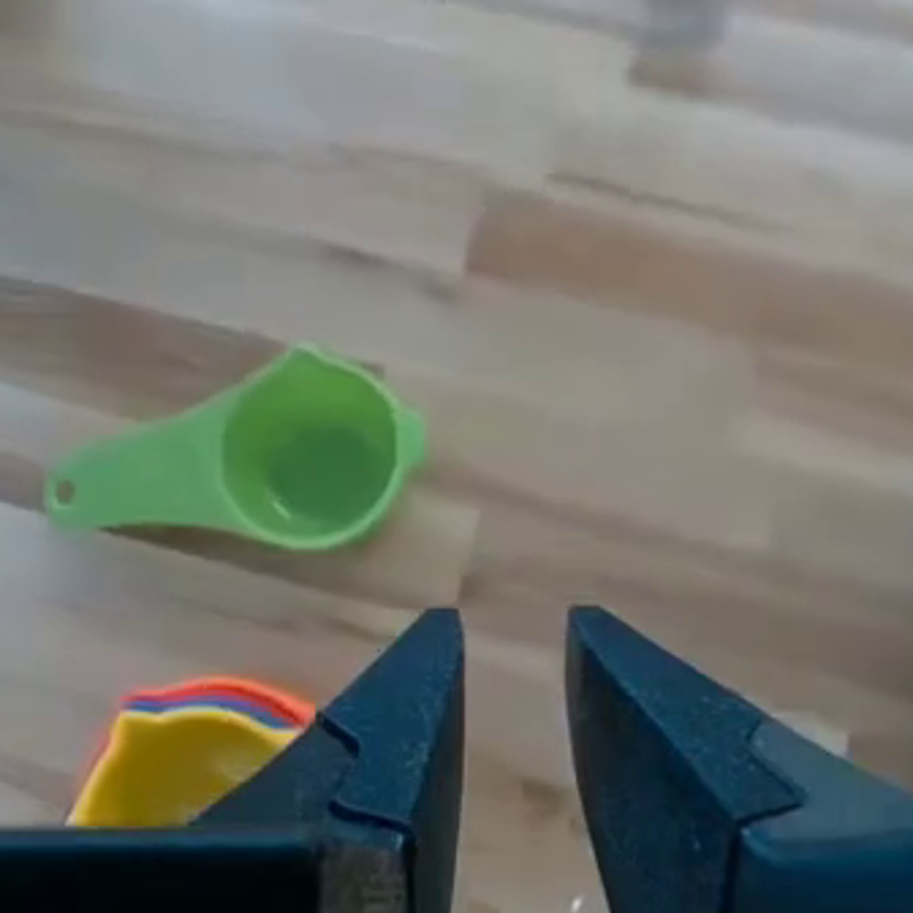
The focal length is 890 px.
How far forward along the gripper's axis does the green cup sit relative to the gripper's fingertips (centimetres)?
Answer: 21.5 centimetres
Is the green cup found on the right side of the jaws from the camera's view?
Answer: No
